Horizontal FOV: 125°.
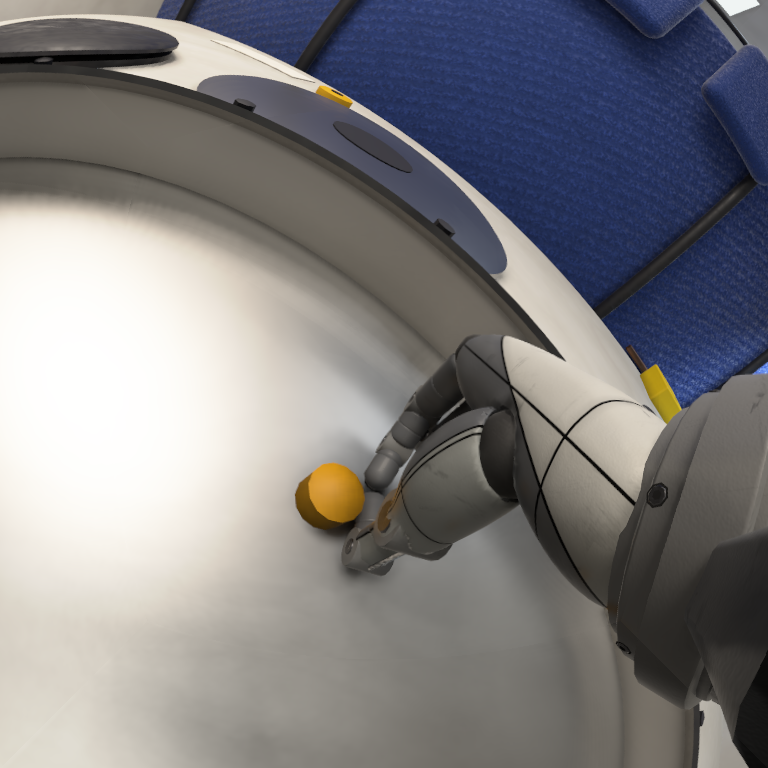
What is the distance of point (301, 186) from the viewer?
0.697ft

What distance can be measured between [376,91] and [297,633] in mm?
1798

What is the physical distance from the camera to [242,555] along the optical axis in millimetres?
122

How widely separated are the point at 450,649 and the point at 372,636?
0.163ft

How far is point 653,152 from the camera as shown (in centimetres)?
98.0

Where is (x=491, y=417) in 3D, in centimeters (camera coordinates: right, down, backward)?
(2.8, 0.9, -9.0)

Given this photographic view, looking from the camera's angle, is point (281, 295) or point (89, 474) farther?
point (281, 295)

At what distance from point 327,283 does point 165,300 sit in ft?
0.388

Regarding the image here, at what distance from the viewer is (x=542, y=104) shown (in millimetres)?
1047

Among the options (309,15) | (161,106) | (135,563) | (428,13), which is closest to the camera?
(135,563)

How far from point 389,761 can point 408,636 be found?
68mm

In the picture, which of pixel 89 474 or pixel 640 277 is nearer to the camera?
pixel 89 474

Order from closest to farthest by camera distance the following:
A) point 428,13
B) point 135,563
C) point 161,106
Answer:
point 135,563, point 161,106, point 428,13

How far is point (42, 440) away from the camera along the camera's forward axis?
91mm

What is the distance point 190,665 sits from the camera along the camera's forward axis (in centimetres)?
8.4

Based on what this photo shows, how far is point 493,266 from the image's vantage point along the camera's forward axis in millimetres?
550

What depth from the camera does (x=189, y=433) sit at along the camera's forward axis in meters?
0.137

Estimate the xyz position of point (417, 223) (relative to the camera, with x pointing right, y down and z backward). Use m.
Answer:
(0.021, -0.101, -0.204)

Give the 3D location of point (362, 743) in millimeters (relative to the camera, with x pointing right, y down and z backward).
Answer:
(-9, 155, -94)

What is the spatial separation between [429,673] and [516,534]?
0.404ft

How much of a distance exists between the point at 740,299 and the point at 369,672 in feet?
7.461

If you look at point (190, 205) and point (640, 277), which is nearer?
point (190, 205)

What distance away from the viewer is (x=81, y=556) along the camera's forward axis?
0.270 feet
